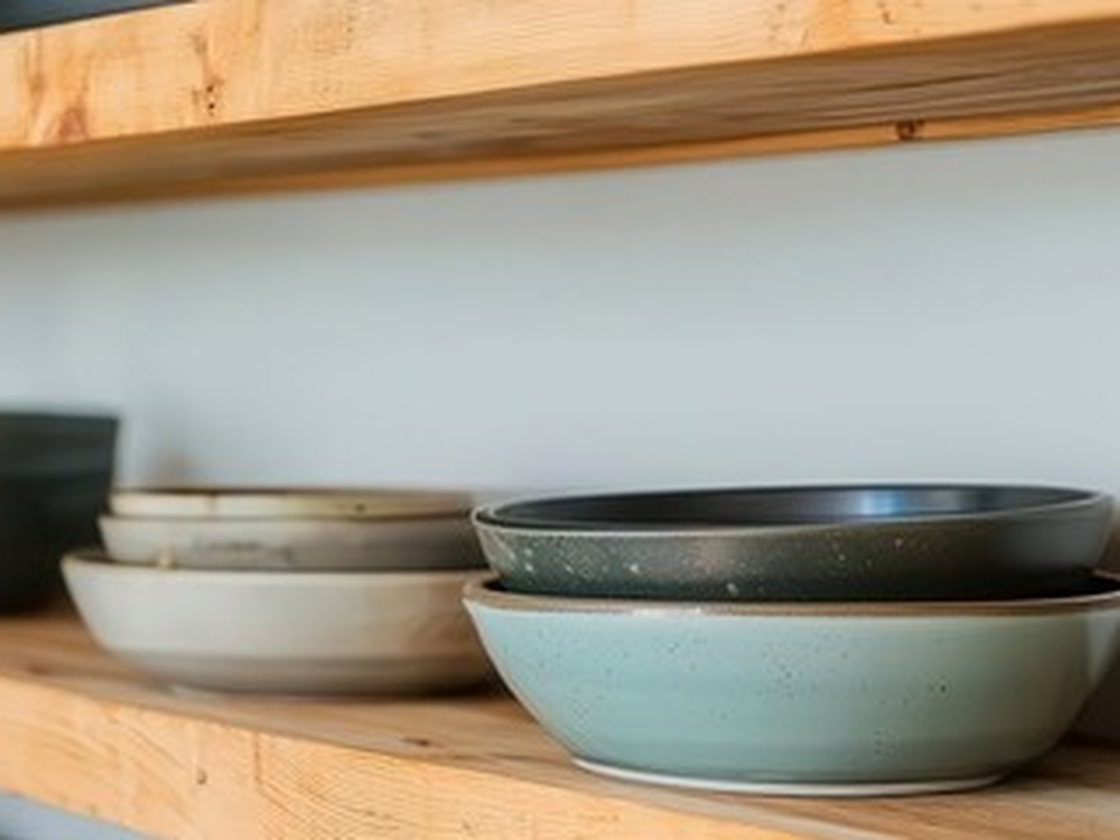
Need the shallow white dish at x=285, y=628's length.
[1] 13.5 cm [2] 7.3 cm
[1] 13.5 cm
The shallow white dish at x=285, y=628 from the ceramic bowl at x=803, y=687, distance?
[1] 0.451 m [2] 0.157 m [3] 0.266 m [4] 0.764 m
[3] 0.266 m
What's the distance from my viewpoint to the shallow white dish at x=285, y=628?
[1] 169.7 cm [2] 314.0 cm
[1] 169.7 cm
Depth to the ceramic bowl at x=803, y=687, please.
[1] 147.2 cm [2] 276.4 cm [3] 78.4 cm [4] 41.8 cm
[1] 147.2 cm
